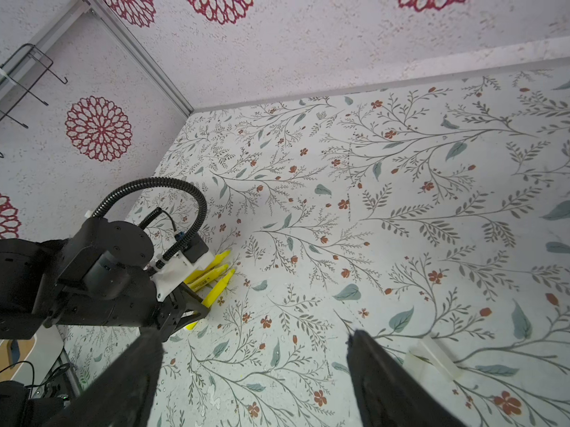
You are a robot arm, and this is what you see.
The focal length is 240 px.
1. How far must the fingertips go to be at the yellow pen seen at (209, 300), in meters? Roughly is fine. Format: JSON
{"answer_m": 0.32}
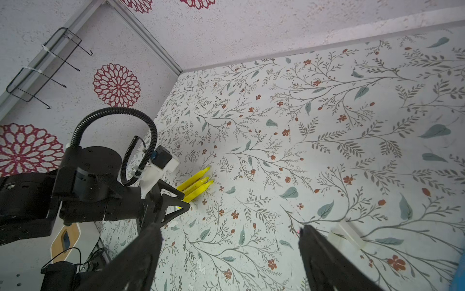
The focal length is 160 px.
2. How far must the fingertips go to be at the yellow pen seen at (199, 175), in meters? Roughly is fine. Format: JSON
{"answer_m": 0.36}
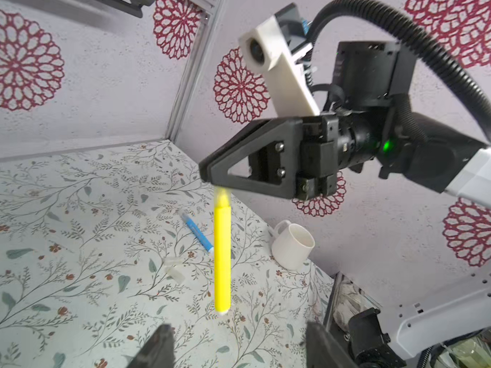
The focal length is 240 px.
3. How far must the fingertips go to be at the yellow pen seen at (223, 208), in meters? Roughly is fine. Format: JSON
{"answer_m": 0.11}
